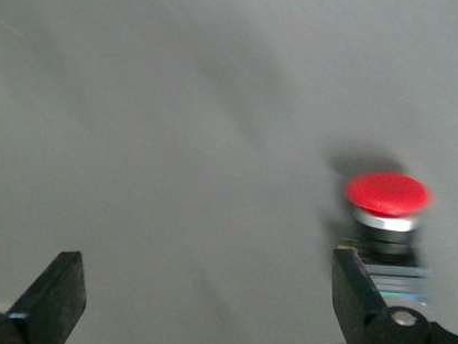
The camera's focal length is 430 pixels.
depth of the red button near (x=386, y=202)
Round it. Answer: 0.22 metres.
